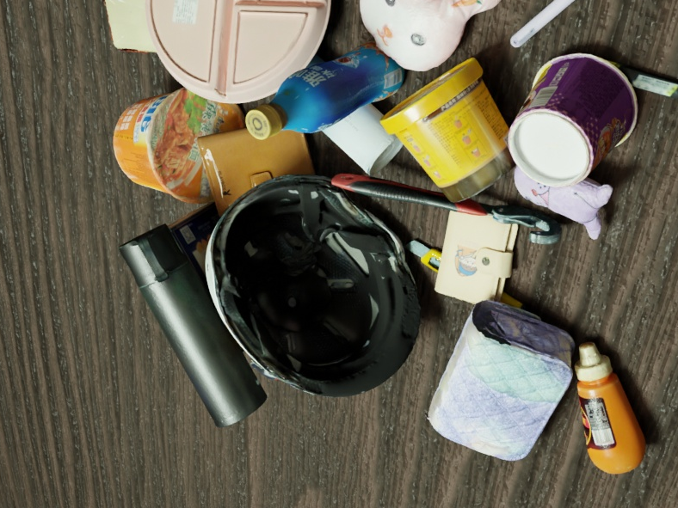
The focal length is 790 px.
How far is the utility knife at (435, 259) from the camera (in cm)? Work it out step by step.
Edge pixels: (411, 240), (519, 308)
True size across the line of sight ≈ 15.4 cm
Apparent size = √((519 − 411)² + (308 − 240)²) = 128 px
Depth = focal length × true size ÷ apparent size = 790 × 15.4 ÷ 128 = 95.0 cm
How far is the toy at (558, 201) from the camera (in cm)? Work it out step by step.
Edge pixels: (513, 171), (610, 199)
True size across the line of sight ≈ 10.4 cm
Apparent size = √((610 − 513)² + (199 − 171)²) = 101 px
Depth = focal length × true size ÷ apparent size = 790 × 10.4 ÷ 101 = 81.3 cm
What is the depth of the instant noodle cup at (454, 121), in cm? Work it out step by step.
Edge pixels: (424, 85), (491, 185)
True size across the line of sight ≈ 12.6 cm
Apparent size = √((491 − 424)² + (185 − 85)²) = 120 px
Depth = focal length × true size ÷ apparent size = 790 × 12.6 ÷ 120 = 83.0 cm
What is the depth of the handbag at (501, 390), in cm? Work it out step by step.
Edge pixels: (536, 315), (475, 451)
True size across the line of sight ≈ 17.9 cm
Apparent size = √((536 − 475)² + (451 − 315)²) = 149 px
Depth = focal length × true size ÷ apparent size = 790 × 17.9 ÷ 149 = 94.9 cm
